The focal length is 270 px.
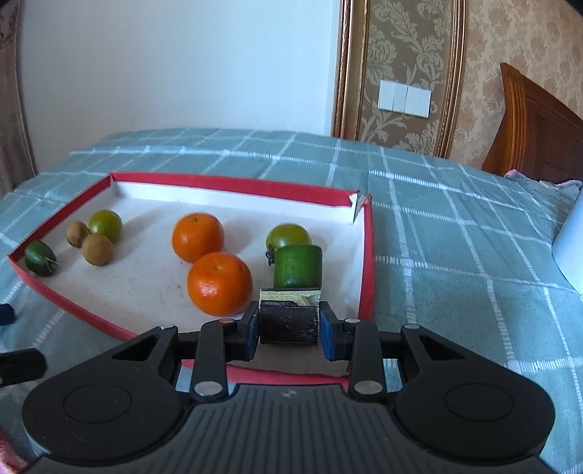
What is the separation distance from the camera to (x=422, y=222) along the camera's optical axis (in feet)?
0.937

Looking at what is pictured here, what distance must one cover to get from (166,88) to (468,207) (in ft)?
2.813

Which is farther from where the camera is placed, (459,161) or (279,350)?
(459,161)

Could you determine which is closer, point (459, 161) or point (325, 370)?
point (325, 370)

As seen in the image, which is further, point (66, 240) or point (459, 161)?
point (459, 161)

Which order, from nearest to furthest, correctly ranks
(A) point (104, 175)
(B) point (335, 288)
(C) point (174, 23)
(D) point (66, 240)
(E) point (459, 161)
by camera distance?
(B) point (335, 288), (D) point (66, 240), (A) point (104, 175), (C) point (174, 23), (E) point (459, 161)

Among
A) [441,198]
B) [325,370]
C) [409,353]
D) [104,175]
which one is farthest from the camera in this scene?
[104,175]

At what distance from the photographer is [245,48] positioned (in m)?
0.642

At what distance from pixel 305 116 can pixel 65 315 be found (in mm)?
796

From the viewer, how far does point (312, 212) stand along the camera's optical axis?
0.878 feet

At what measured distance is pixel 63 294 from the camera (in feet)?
0.559

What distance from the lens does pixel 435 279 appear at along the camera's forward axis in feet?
0.692

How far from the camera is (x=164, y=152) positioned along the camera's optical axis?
44.6cm

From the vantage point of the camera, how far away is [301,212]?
27.0 centimetres

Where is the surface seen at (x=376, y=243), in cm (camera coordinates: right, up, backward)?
(8.3, 0.0, -24.9)

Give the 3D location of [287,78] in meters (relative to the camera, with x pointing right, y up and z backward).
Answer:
(-0.005, 0.489, -0.703)

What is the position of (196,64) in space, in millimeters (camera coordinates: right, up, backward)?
(-278, 539, -660)

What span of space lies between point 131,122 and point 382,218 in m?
0.873

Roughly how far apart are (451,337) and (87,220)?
38.2 cm

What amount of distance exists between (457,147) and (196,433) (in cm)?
105.4

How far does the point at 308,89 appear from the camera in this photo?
72.5 cm

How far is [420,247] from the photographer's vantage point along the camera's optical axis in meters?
0.247

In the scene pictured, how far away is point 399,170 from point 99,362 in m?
0.451
